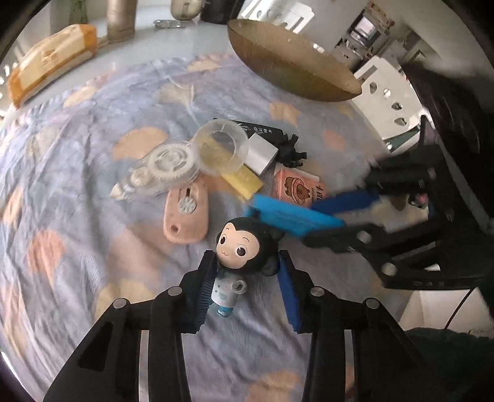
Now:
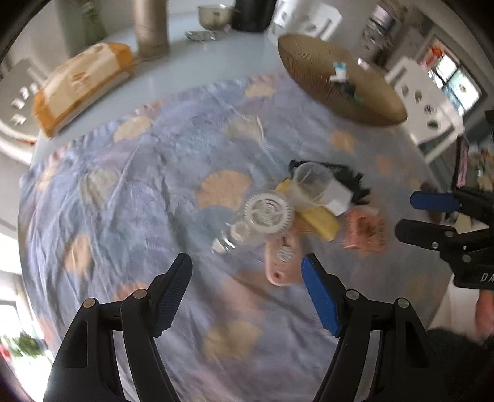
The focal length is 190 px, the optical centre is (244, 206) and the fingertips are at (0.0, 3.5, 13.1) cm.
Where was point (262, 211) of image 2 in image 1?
[165, 159]
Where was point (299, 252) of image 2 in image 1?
[203, 206]
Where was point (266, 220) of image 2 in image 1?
[166, 167]
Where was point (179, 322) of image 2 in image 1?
[73, 273]
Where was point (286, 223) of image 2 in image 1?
[187, 170]
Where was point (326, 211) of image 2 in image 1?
[248, 169]
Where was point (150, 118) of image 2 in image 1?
[96, 87]
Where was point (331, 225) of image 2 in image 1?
[250, 181]
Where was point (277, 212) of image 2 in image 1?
[180, 160]
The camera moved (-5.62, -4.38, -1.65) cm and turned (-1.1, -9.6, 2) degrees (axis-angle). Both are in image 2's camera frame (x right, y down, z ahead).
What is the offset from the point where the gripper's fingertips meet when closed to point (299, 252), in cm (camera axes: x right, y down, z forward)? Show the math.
Same point in image 1: (203, 206)
Lens distortion: small
With the camera's turn undone = (203, 206) rotated by (1.1, 9.6, -2) degrees = (235, 203)
Parallax in x = 235 - 299 = -64 px
Pixels from centre = 235 - 244 = -9 px
Depth = (focal length * move right - pixels from centre * move ahead) / parallax = (190 * (-5.62) - (-9) * (-1.65)) / (-64) = (-1067.8 - 14.85) / (-64) = -1082.65 / (-64) = 16.9 cm
Right of the camera ~ 5.0 cm
Down from the camera ~ 4.3 cm
From the fingertips = (right, down, depth) - fingertips = (5.0, 4.3, 16.9) - (0.0, 3.5, 13.1) = (5.0, 0.8, 3.8) cm
Would the fingertips close on that exact spot? no
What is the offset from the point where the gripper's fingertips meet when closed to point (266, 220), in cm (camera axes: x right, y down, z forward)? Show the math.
Same point in image 1: (166, 167)
Lens distortion: small
With the camera's turn undone = (166, 167) rotated by (1.1, 9.6, -2) degrees = (200, 167)
Parallax in x = 200 - 266 = -66 px
Pixels from centre = 200 - 244 = -44 px
Depth = (focal length * move right - pixels from centre * move ahead) / parallax = (190 * (-5.62) - (-44) * (-1.65)) / (-66) = (-1067.8 - 72.6) / (-66) = -1140.4 / (-66) = 17.3 cm
Right of the camera = (x - centre x) * depth / focal length = (266 - 244) * 17.3 / 190 = 2.0 cm
Down from the camera = (y - centre y) * depth / focal length = (220 - 206) * 17.3 / 190 = 1.3 cm
From the fingertips = (right, down, depth) - fingertips = (2.0, 1.3, 17.3) - (0.0, 3.5, 13.1) = (2.0, -2.2, 4.2) cm
Would the fingertips close on that exact spot? no
